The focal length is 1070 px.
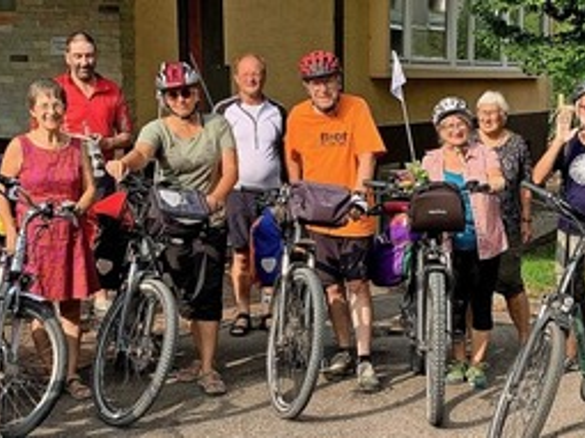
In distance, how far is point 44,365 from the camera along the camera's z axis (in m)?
4.84

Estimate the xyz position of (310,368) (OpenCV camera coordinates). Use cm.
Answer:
(9, 68, 490)

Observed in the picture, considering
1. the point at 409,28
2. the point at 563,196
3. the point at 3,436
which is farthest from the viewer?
the point at 409,28

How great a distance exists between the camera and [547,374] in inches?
165

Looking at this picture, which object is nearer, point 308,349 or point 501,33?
point 308,349

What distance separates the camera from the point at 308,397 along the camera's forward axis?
16.3ft

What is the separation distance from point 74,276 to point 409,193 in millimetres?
1600

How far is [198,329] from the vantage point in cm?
548

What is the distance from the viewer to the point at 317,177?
18.0ft

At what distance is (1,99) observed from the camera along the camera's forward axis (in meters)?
11.0

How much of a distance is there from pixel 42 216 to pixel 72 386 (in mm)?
1063

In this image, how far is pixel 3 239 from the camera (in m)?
5.34

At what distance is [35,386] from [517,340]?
10.6 ft

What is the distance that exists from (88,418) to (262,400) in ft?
2.81

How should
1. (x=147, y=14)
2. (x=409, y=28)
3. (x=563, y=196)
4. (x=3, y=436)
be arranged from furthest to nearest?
1. (x=409, y=28)
2. (x=147, y=14)
3. (x=563, y=196)
4. (x=3, y=436)

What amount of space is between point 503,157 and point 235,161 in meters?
1.35

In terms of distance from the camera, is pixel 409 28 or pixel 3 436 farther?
pixel 409 28

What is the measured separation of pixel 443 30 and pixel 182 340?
10074 millimetres

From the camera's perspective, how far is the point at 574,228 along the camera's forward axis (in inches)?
202

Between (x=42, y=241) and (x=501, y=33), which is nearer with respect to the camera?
(x=42, y=241)

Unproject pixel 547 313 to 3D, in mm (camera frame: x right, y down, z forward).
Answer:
(1025, 379, 4235)

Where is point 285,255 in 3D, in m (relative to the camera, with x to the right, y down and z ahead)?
(-0.03, 0.18, 5.17)

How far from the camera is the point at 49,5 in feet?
35.0
